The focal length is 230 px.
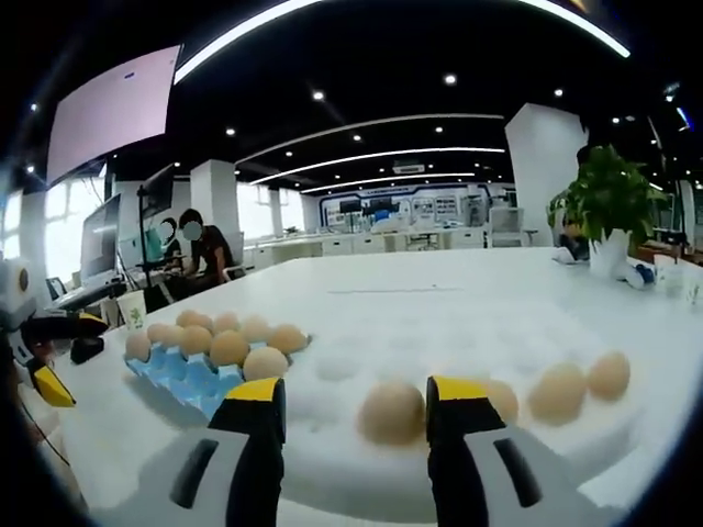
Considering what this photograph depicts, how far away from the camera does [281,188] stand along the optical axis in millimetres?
5483

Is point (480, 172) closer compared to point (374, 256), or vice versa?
point (374, 256)

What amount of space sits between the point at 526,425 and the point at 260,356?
7.62 inches

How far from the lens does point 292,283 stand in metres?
0.65

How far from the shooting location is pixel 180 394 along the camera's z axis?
0.13 meters

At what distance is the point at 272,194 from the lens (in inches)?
213.84

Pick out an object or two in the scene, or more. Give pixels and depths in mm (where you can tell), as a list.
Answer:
- person (197, 253)
- white tray (363, 467): 85 mm
- blue egg tray (181, 376): 160 mm

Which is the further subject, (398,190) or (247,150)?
(398,190)

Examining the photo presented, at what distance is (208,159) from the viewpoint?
3.48 metres

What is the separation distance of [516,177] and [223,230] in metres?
5.40

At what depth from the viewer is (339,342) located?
0.734 feet

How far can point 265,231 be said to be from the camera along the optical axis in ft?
18.11

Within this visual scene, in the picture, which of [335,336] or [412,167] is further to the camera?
[412,167]

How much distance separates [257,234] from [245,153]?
2.07 metres

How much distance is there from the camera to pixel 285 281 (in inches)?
26.86

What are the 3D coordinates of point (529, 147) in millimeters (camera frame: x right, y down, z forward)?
(2556, -1829, 2300)

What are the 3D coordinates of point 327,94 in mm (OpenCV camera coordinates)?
(-397, -2572, 2622)

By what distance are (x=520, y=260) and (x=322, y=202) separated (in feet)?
17.78
